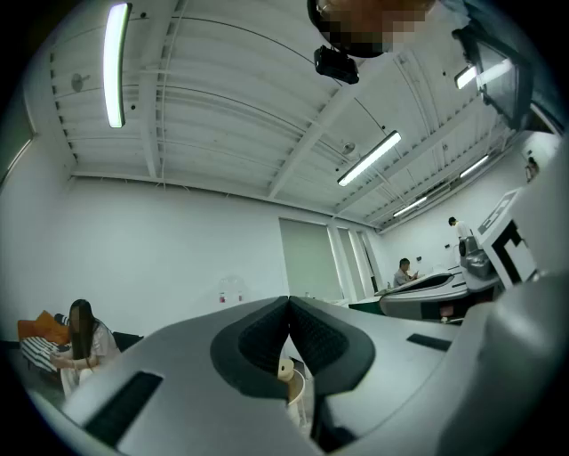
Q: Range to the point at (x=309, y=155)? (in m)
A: ~1.93 metres
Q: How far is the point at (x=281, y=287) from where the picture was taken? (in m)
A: ~1.97 metres
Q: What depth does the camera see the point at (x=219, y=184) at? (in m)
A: ~2.04 metres
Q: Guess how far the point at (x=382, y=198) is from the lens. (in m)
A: ~3.24 metres
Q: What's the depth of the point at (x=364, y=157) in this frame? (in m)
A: ~1.62 metres
